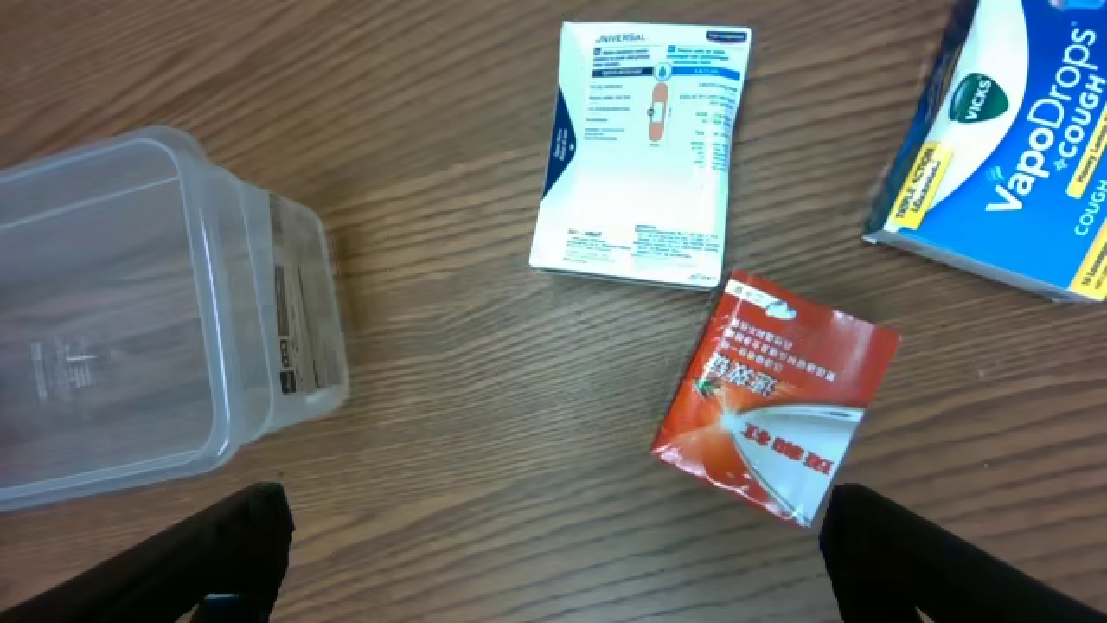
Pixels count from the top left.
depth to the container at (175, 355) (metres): 0.326
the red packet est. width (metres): 0.068
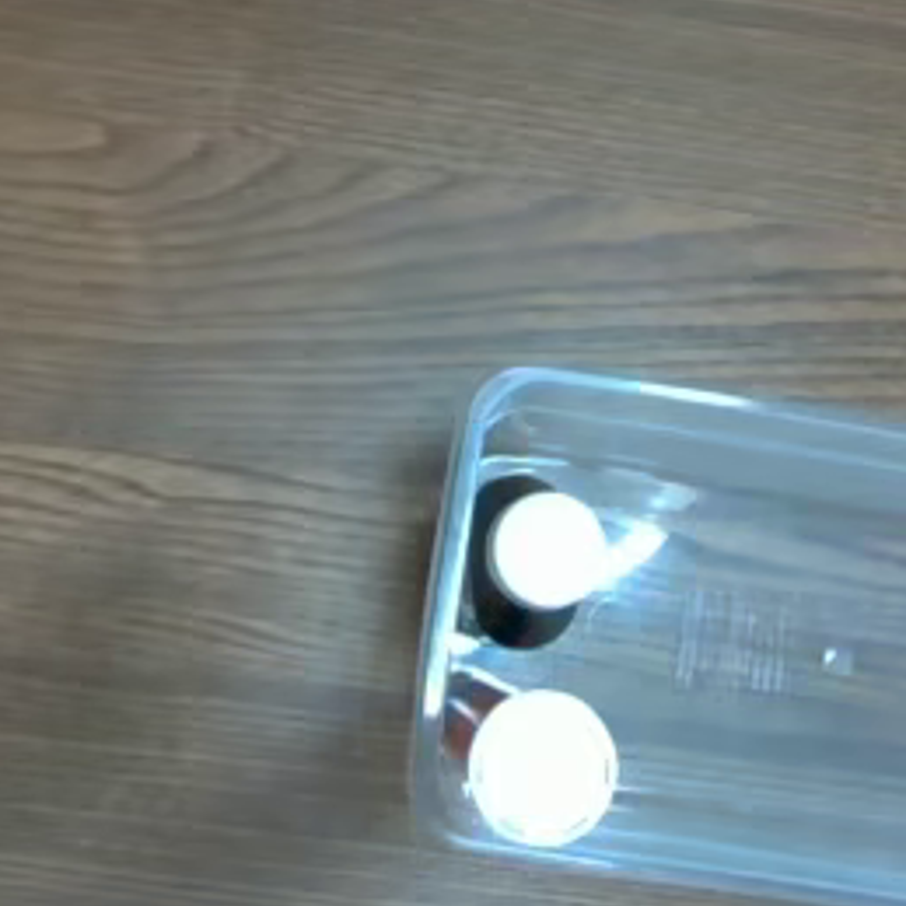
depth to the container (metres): 0.420
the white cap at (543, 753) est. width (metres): 0.034
